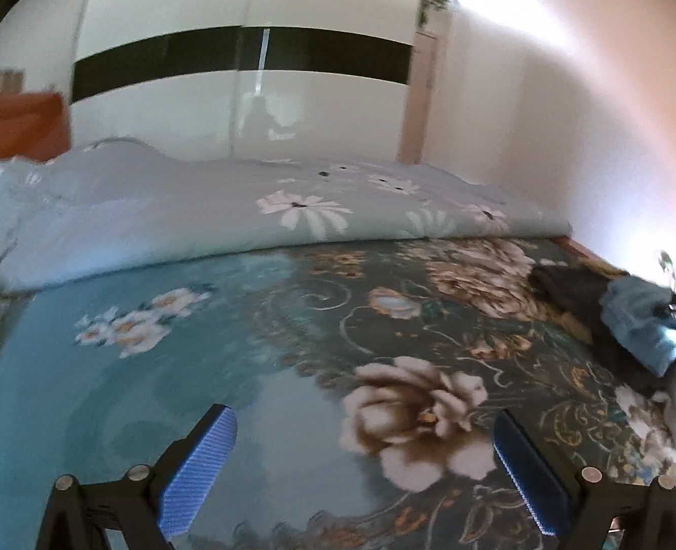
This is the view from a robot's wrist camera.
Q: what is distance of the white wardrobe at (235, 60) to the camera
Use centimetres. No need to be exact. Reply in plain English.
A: Looking through the camera, the white wardrobe at (235, 60) is about 136 cm away.
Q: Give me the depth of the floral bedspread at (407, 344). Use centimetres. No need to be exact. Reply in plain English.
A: The camera is separated from the floral bedspread at (407, 344) by 36 cm.
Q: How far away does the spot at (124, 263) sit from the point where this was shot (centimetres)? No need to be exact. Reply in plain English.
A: The estimated depth of the spot at (124, 263) from the camera is 49 cm.
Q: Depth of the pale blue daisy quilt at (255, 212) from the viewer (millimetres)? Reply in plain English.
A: The pale blue daisy quilt at (255, 212) lies at roughly 596 mm from the camera.
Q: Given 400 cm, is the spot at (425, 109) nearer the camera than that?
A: yes
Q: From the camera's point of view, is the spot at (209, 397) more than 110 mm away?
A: yes
